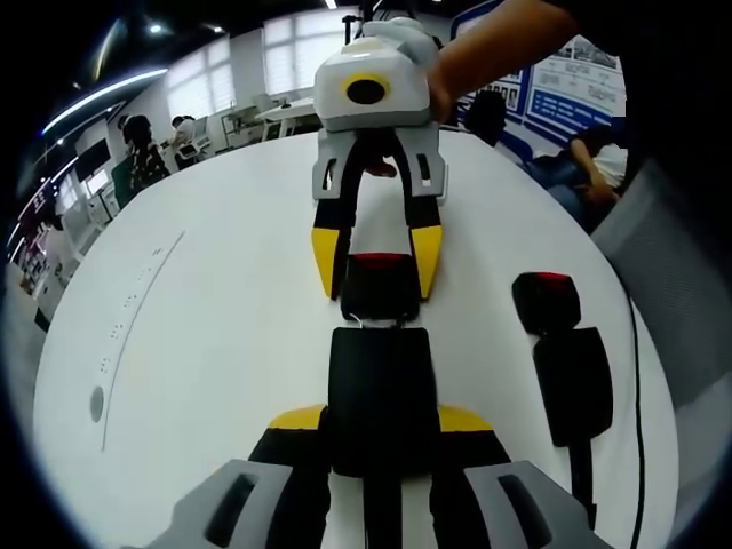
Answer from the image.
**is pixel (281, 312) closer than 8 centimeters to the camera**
No.

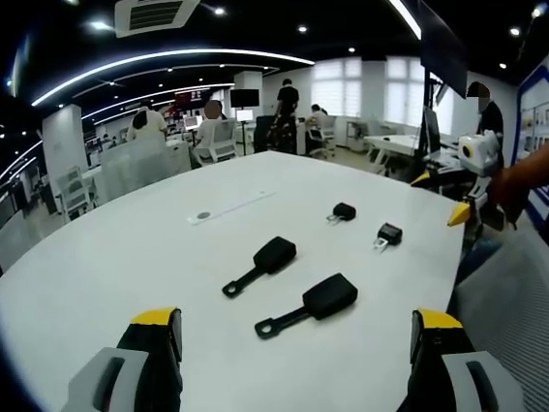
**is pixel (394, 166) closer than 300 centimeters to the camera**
Yes.

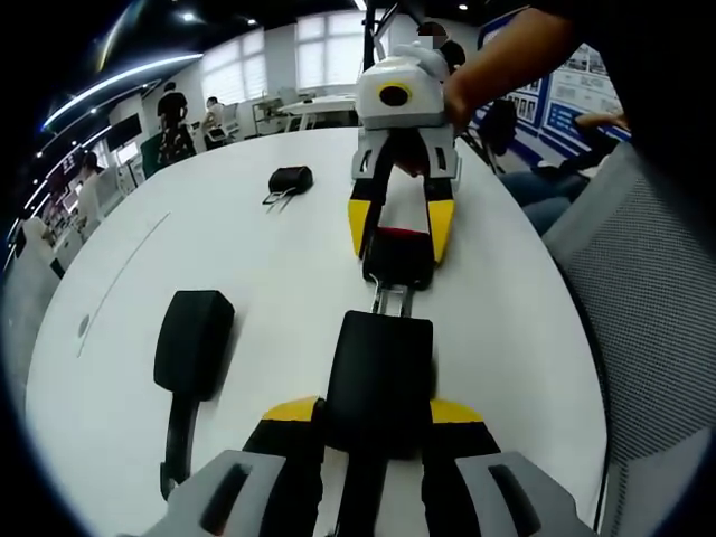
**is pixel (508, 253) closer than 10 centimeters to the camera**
No.

